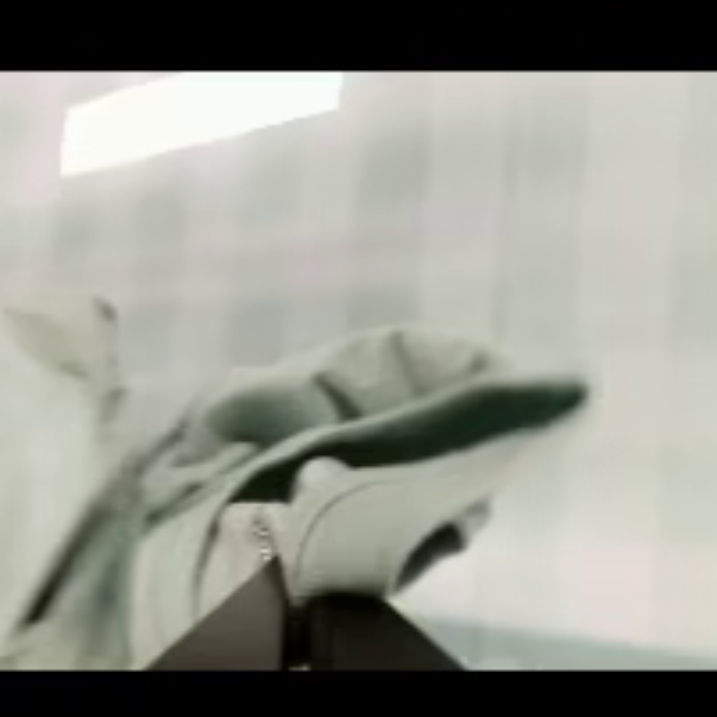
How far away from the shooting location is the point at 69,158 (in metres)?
0.56

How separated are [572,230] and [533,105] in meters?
0.07

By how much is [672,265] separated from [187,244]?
277 millimetres

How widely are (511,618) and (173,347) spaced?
0.25 m

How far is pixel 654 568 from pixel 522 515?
60mm

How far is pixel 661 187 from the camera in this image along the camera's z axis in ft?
1.24

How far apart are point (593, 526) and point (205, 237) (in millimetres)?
279

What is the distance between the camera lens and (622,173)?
1.271 feet

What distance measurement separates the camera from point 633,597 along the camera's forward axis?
354 millimetres

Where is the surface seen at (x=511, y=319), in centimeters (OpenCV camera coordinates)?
(7.3, -1.9, 40.2)

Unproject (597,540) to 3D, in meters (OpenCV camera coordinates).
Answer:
(0.105, 0.081, 0.366)

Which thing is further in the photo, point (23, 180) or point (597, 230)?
point (23, 180)

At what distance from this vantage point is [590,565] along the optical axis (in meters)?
0.36

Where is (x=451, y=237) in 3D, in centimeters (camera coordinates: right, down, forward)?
(4.6, -6.1, 42.2)

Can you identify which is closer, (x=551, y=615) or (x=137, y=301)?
(x=551, y=615)

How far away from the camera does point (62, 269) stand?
554mm

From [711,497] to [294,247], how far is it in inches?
9.75

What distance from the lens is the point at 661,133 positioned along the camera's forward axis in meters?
0.38

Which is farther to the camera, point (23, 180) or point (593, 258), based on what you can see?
point (23, 180)

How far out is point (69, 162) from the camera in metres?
0.56

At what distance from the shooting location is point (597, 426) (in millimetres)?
376
